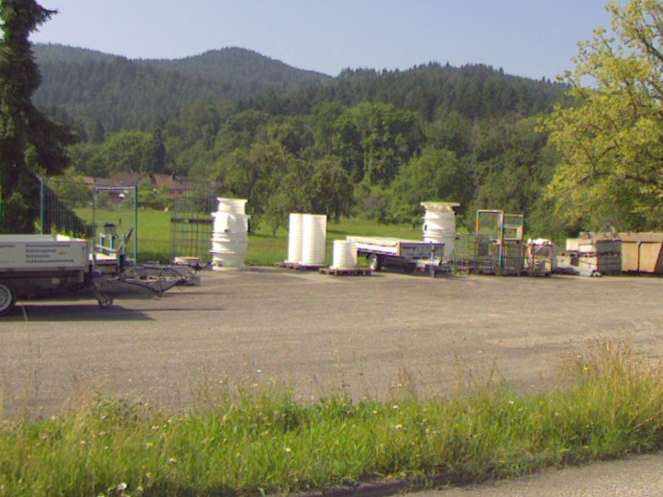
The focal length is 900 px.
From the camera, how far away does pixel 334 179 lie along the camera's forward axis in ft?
188

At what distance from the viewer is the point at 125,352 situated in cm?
957

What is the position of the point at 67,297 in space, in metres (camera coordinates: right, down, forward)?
(-4.23, 0.76, 14.34)

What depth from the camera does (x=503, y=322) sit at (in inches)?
558

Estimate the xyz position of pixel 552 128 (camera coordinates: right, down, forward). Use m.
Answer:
(9.34, -4.85, 38.42)

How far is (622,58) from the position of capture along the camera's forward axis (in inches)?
1207

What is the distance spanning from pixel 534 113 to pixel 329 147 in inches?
1044

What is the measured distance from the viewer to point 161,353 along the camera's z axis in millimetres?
9784

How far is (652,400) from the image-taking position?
7.36m

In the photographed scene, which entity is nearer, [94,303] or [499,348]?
[499,348]

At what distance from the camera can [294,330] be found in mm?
11972

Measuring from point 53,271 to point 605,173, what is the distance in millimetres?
22497

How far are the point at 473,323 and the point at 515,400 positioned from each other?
259 inches

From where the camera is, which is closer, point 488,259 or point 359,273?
point 359,273

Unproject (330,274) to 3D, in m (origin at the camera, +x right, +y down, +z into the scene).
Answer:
(-0.04, 0.61, 21.94)

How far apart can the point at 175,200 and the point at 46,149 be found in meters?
3.94

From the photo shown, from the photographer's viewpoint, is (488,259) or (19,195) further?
(488,259)

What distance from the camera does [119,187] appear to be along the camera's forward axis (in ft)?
68.6

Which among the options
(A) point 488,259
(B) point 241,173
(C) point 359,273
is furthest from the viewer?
(B) point 241,173

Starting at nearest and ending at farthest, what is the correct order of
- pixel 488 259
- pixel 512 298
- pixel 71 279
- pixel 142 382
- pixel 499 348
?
pixel 142 382
pixel 499 348
pixel 71 279
pixel 512 298
pixel 488 259

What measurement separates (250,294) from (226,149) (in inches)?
2340

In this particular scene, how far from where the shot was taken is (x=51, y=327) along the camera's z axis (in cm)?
1103

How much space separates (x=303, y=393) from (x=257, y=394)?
1.03 m
